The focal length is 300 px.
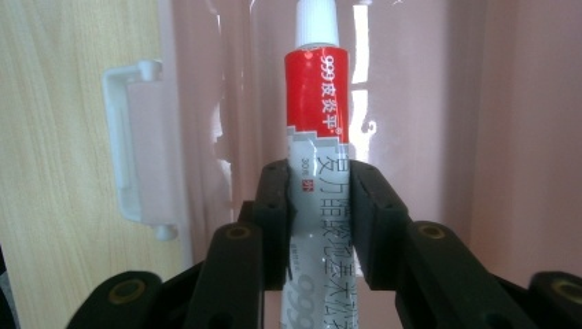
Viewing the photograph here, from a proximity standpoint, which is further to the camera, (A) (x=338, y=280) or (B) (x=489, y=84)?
(B) (x=489, y=84)

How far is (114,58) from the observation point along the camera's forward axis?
0.597 feet

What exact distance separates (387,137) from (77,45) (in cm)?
20.2

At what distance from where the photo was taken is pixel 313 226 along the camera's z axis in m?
0.081

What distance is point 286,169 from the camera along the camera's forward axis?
0.285ft

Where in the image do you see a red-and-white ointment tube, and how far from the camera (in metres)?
[319,137], 0.078 metres

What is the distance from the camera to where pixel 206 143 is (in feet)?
0.633

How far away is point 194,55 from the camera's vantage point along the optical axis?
7.22 inches

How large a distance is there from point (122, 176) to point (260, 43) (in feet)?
0.405

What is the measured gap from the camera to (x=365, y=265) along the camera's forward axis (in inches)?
2.88

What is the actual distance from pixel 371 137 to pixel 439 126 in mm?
46

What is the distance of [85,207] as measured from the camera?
197 mm

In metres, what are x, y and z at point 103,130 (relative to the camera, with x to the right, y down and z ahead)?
(-0.119, -0.022, 0.189)

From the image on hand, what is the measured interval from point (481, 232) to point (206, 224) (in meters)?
0.180

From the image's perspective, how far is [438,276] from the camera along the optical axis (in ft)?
0.172

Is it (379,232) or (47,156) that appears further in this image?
(47,156)

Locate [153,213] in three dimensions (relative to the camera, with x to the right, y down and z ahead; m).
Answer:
(-0.092, 0.033, 0.199)
